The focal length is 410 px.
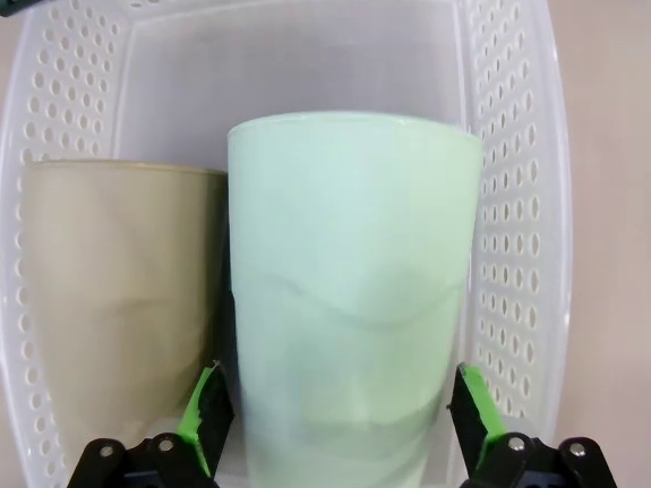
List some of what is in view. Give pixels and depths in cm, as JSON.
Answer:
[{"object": "mint cup", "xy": [354, 289], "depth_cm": 10.2}]

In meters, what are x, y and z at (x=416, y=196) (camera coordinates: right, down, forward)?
(0.022, -0.012, 0.099)

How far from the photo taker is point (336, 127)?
0.314ft

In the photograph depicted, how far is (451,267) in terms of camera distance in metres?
0.111

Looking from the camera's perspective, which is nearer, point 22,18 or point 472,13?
point 472,13

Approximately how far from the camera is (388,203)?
0.098 metres

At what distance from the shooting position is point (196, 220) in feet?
0.442

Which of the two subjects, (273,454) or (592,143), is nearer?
(273,454)

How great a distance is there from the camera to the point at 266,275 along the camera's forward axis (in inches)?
4.30

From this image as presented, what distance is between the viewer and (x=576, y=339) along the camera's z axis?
6.88 inches

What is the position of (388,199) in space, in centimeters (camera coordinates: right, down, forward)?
(1.5, -1.1, 9.8)

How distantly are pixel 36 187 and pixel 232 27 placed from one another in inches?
5.76

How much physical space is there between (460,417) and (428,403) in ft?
0.040

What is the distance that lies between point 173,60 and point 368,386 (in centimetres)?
20.0

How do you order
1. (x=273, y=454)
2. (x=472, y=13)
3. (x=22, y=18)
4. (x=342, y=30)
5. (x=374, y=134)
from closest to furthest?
(x=374, y=134), (x=273, y=454), (x=472, y=13), (x=342, y=30), (x=22, y=18)

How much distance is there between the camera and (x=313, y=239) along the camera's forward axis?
101mm

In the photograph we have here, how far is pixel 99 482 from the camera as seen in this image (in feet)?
0.231

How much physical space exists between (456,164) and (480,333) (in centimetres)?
9.6
